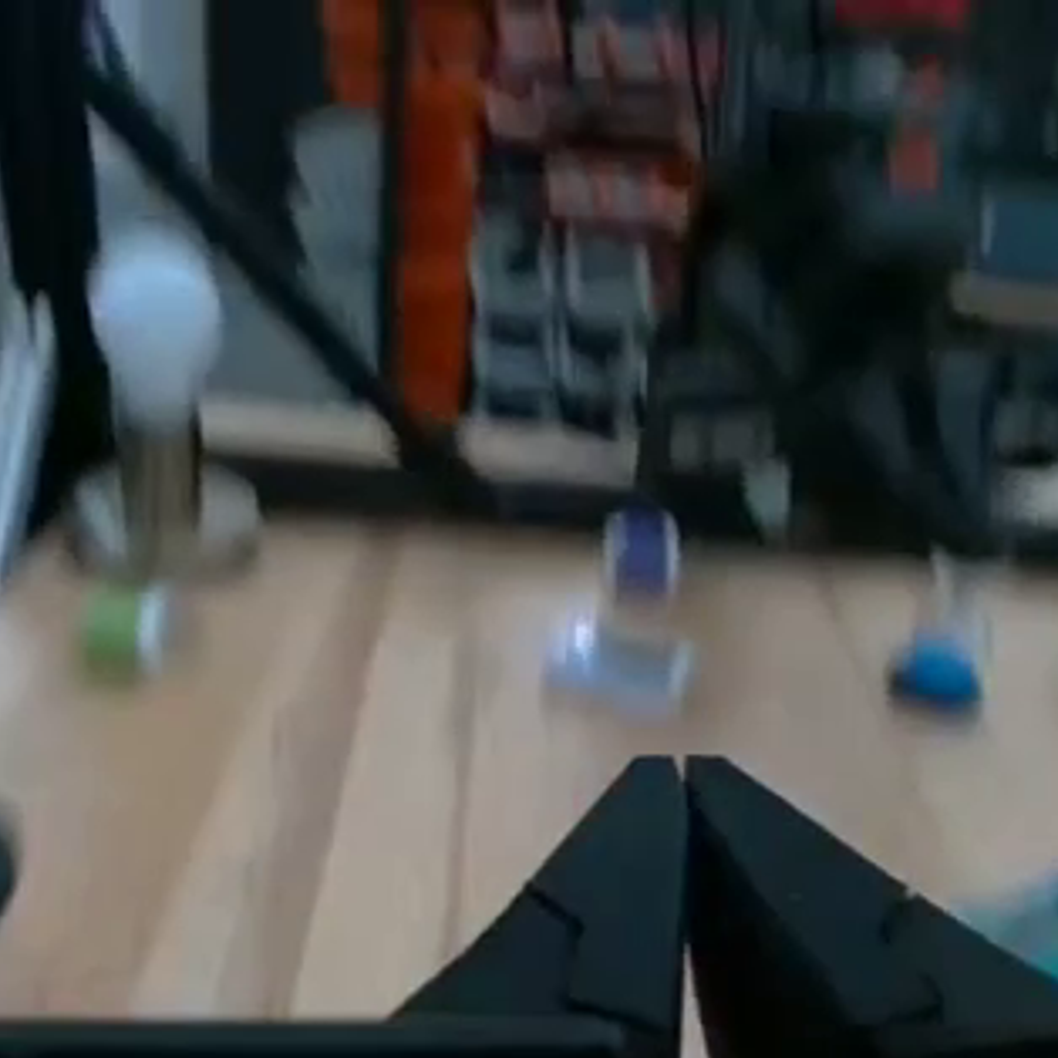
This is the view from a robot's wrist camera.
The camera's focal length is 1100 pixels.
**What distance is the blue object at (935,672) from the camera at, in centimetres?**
51.0 cm

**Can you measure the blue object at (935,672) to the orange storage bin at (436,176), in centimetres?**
218.2 cm

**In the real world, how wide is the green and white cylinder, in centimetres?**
3.7 cm

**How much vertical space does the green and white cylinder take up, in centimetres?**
2.9 cm

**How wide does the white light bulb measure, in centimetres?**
5.6 cm

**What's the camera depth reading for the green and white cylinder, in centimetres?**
45.6 cm

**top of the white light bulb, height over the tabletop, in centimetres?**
15.3 cm

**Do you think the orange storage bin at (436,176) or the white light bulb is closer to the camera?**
the white light bulb

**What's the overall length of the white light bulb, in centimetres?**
8.9 cm

